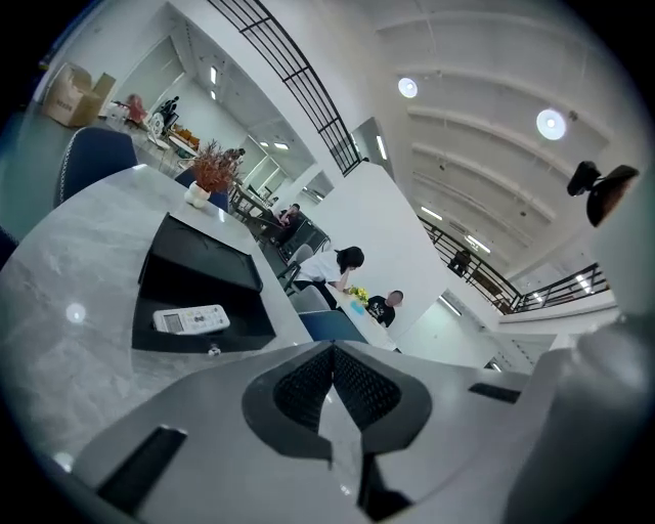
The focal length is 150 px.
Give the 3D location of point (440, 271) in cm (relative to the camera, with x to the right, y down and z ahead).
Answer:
(195.5, 13.7, 239.8)

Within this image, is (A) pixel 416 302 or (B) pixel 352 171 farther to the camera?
(B) pixel 352 171

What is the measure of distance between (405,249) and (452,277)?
6.503 ft

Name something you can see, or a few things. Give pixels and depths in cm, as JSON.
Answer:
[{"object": "white remote control", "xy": [191, 321], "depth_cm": 18.7}, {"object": "black box", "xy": [198, 269], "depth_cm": 22.9}]

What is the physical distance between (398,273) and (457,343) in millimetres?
3225

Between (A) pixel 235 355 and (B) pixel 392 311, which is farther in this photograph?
(B) pixel 392 311

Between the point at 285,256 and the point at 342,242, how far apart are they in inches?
50.70

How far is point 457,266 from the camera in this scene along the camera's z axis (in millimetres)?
3610

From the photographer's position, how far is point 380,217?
9.998 ft

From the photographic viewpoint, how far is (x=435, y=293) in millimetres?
2357

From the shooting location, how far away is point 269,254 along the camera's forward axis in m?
2.964

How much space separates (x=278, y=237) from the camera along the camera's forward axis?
3474mm

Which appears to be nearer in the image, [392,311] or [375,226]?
[392,311]

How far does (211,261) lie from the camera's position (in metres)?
0.275

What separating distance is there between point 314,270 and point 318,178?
12.178 ft

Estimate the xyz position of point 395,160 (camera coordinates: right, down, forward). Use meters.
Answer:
(2.321, -3.682, 4.638)

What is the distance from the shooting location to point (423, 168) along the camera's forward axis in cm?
469.2

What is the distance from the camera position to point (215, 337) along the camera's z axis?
0.178m
